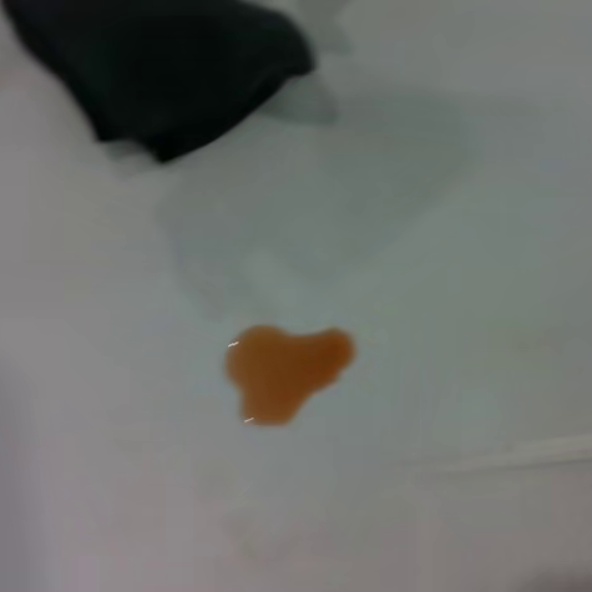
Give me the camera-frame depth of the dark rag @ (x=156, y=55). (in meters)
0.288 m
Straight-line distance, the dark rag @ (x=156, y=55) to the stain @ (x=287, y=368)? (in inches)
5.1 in
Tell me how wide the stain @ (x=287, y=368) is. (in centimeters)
3.9 cm
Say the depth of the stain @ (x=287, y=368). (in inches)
10.5 in
